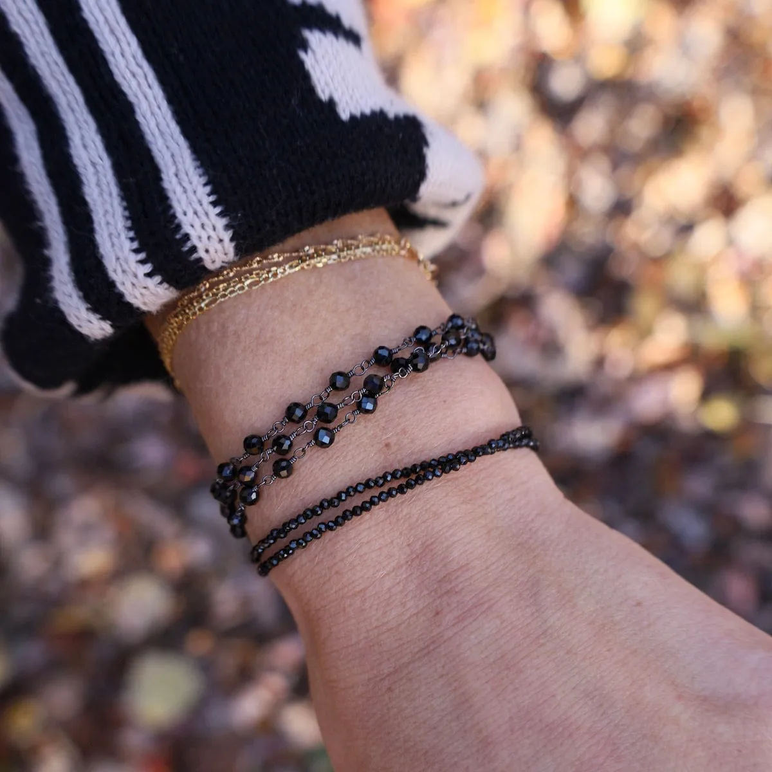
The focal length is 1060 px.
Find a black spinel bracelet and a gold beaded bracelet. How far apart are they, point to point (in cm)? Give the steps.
Black spinel bracelet: pixel (381, 498), depth ≈ 18.7 cm
Gold beaded bracelet: pixel (274, 271), depth ≈ 19.4 cm
Offset across the image ≈ 4.5 cm
Depth offset = 19.4 - 18.7 = 0.7 cm
Total distance = sqrt(offset across the image^2 + depth offset^2) = sqrt(4.5^2 + 0.7^2) = 4.6 cm
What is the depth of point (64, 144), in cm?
19.0
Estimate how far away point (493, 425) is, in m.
0.198
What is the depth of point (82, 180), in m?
0.188
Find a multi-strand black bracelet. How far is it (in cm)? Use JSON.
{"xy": [327, 412], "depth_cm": 18.8}
